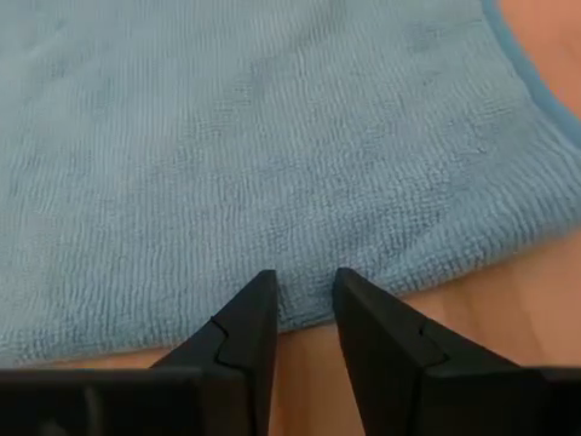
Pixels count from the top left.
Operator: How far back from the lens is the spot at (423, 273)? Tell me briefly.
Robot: 105mm.
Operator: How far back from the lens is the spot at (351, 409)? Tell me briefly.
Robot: 95mm.
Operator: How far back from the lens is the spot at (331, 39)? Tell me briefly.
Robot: 142mm.
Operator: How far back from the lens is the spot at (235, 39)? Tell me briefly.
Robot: 148mm.
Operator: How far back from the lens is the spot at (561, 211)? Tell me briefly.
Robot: 102mm.
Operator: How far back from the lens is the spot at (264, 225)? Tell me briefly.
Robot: 116mm.
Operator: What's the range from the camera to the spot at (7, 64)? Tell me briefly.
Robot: Around 159mm.
